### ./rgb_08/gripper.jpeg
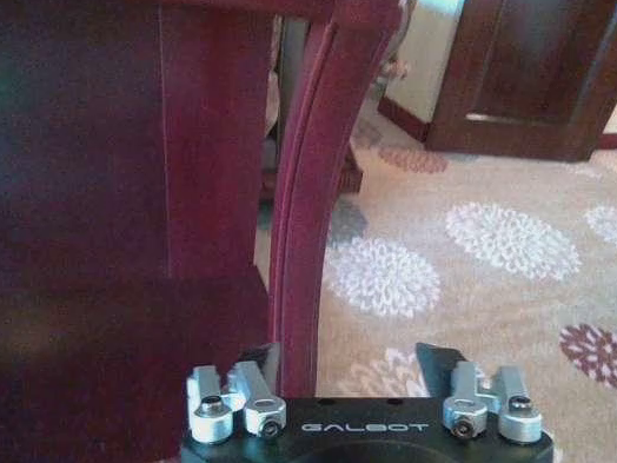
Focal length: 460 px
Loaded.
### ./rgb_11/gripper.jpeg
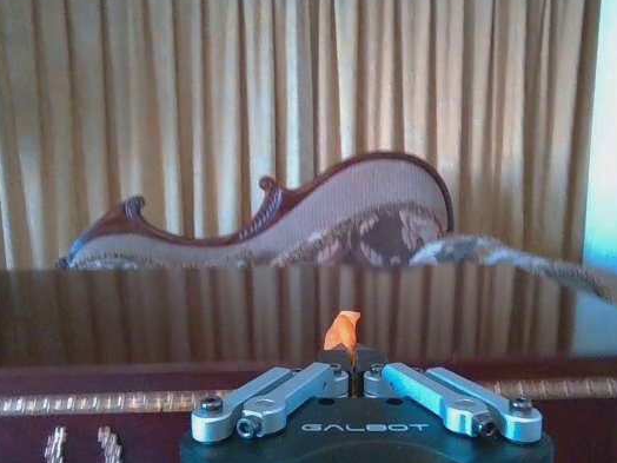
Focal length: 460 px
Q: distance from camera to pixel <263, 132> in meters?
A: 2.47 m
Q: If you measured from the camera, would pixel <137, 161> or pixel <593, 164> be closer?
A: pixel <593, 164>
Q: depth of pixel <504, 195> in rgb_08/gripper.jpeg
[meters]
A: 1.76 m
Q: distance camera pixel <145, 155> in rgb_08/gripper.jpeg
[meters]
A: 0.84 m
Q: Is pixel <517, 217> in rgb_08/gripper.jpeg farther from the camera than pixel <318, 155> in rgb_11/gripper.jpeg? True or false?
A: false
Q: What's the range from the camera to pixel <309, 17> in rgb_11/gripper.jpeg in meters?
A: 2.45 m
